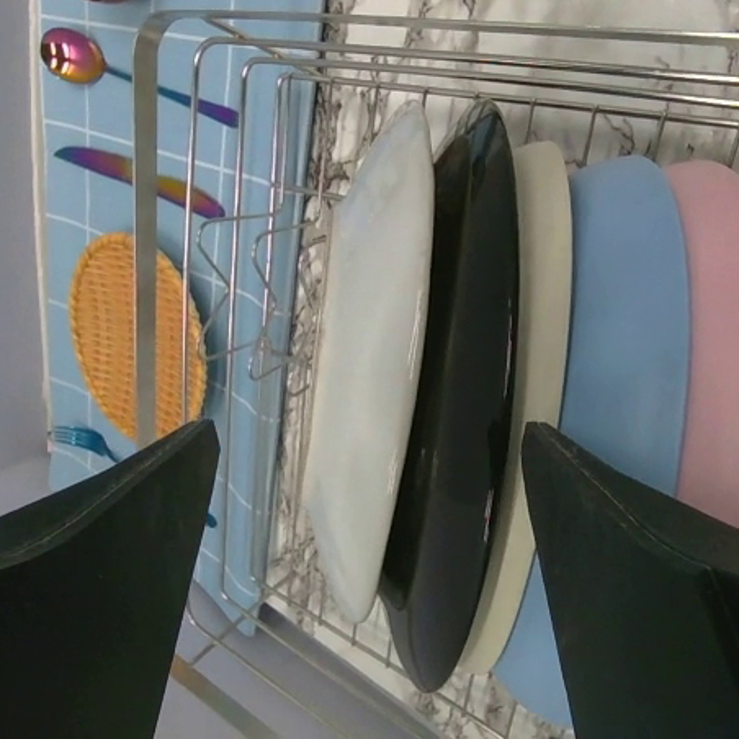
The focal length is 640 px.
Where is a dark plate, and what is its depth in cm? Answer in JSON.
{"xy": [435, 559], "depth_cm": 18.1}
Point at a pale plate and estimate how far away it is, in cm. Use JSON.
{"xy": [378, 272], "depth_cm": 19.7}
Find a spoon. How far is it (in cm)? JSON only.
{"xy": [72, 56], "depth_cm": 48.9}
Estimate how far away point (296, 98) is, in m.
0.39
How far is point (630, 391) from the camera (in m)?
0.15
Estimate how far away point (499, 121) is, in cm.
19.1
